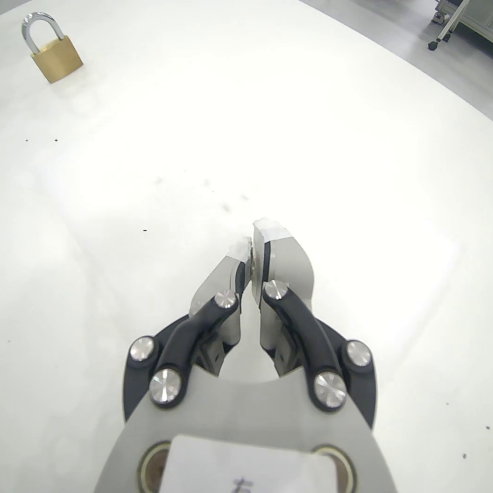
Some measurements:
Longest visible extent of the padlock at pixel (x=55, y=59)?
Around 6.5 centimeters, longest side.
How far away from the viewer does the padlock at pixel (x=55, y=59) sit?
Close to 22.5 centimeters.
